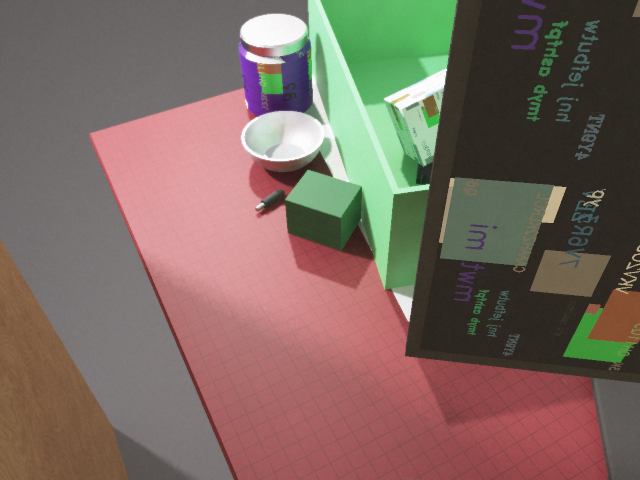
I want to know how far the plug at 270,199 is from the camera. Report lengths in centimetres. Just the number.
63
Judging from the image, how far is the block at 323,209 from the bowl at 283,140? Report lengths in centimetres. Just the number.
17
Let me know the depth of the block at 323,209. Report lengths in centimetres. Just the number.
56
